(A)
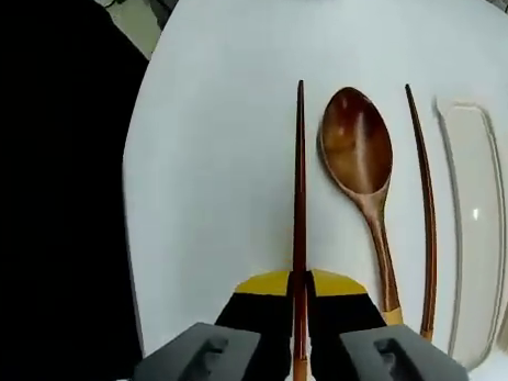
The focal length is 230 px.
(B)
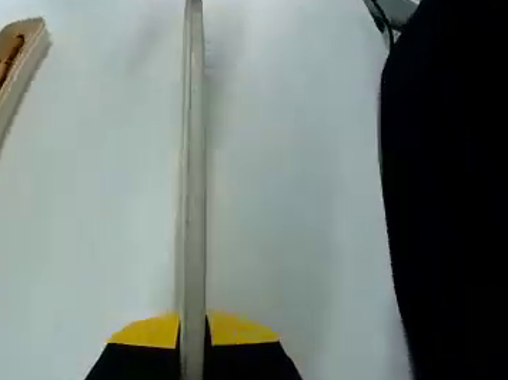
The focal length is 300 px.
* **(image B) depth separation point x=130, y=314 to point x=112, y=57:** 73 mm
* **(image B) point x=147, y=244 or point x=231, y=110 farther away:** point x=231, y=110
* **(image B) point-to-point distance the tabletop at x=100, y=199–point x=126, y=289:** 52 mm
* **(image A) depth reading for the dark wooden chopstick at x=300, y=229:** 124 mm
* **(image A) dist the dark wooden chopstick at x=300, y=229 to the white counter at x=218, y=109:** 87 mm
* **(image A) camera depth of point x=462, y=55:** 112 mm
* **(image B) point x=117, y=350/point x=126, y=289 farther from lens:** point x=126, y=289
